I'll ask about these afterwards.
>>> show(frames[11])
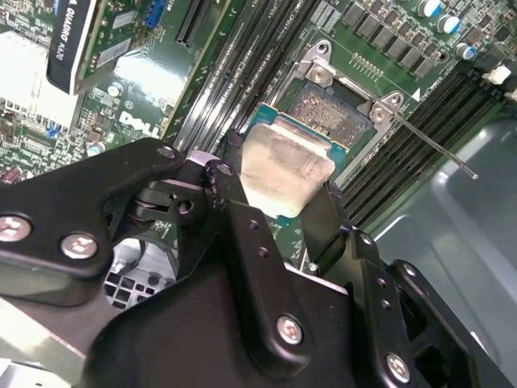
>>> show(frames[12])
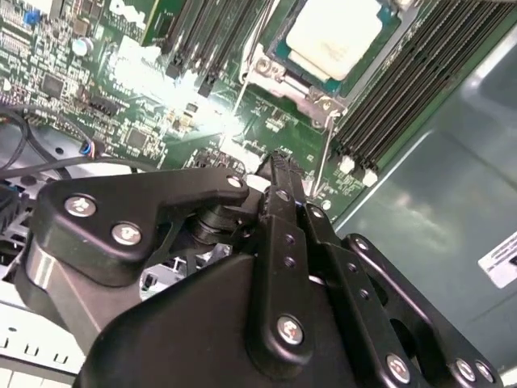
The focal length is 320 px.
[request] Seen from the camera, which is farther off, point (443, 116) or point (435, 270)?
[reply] Point (443, 116)
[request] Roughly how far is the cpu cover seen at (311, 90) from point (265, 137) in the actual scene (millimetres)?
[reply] 43mm
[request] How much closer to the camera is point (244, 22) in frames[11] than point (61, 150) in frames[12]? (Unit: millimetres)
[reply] 67mm
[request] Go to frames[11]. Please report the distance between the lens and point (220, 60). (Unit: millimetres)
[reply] 179mm
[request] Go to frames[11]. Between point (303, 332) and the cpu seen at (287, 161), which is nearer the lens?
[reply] Point (303, 332)
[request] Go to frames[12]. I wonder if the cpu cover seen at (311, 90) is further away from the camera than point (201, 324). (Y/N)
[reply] Y
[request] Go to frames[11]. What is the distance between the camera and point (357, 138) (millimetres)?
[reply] 205mm
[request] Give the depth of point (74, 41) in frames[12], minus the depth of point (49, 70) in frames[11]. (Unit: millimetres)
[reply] 60mm
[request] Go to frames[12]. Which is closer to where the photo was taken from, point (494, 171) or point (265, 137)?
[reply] Point (494, 171)
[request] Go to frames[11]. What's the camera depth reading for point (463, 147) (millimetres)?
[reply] 214mm
